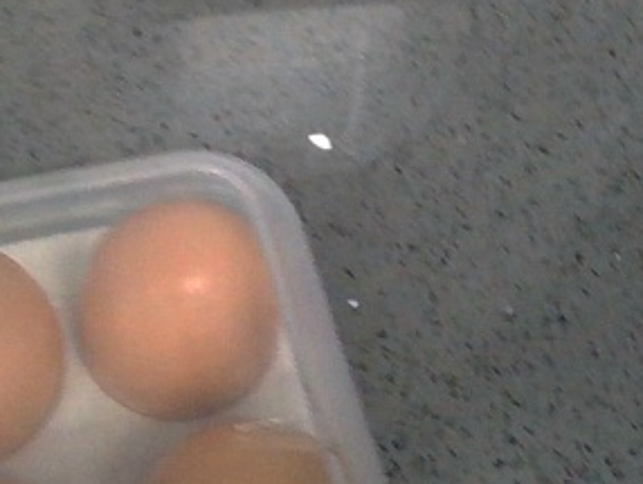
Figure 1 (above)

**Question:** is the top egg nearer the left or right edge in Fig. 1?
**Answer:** Left.

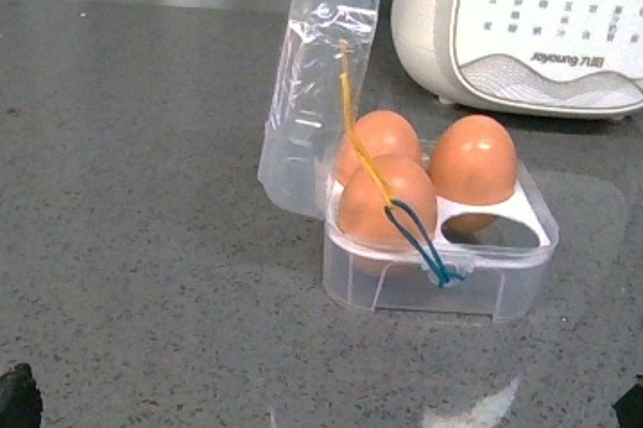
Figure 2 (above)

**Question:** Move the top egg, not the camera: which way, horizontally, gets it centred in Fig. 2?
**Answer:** Left.

